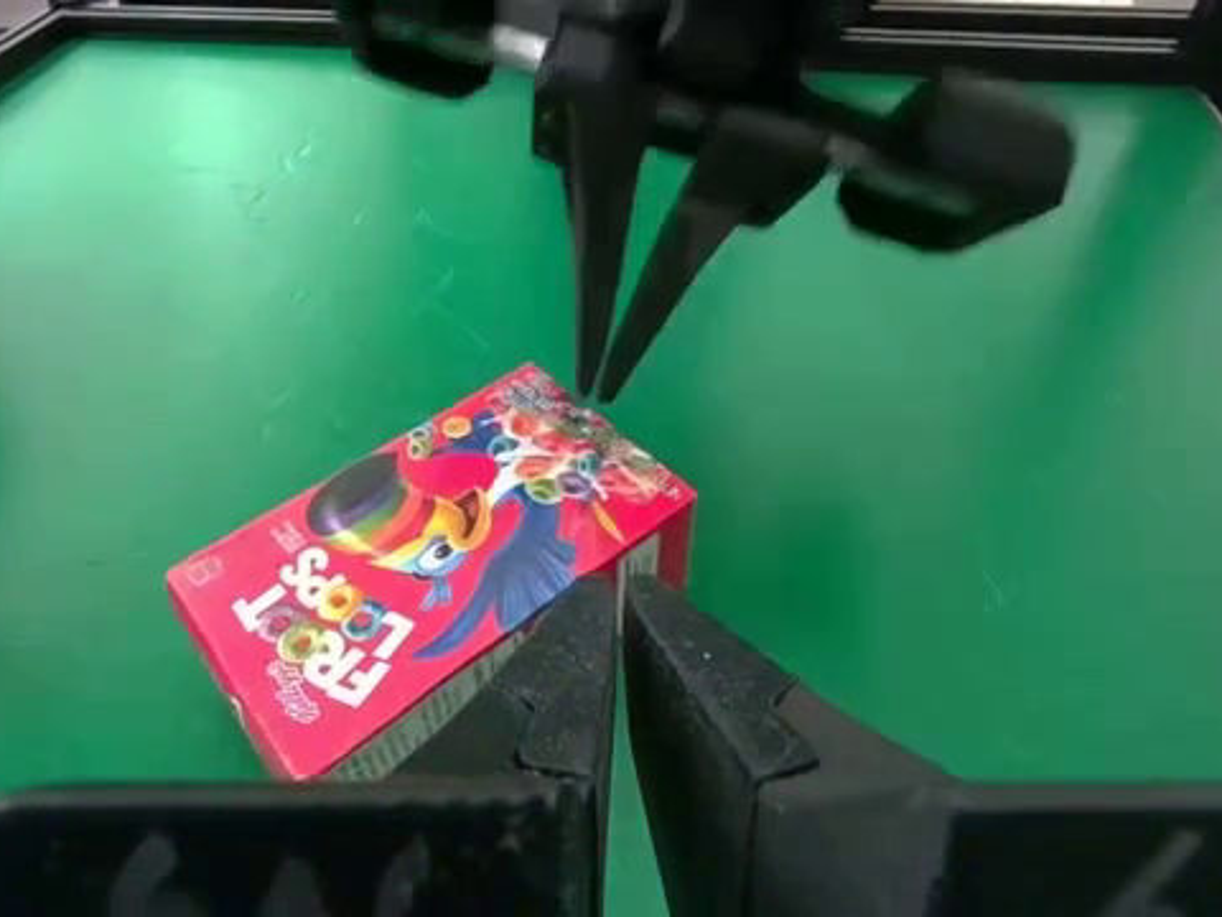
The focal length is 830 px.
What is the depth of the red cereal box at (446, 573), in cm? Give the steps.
Physical size ~ 11.9 cm
Edge pixels: (232, 697), (649, 457)
Size in pixels = sqrt((649 - 232)**2 + (697 - 457)**2) = 481 px
Distance = focal length * physical size / size in pixels = 830 * 11.9 / 481 = 20.5 cm
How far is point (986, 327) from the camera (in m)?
0.334
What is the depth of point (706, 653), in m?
0.081
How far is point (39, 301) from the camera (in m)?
0.362
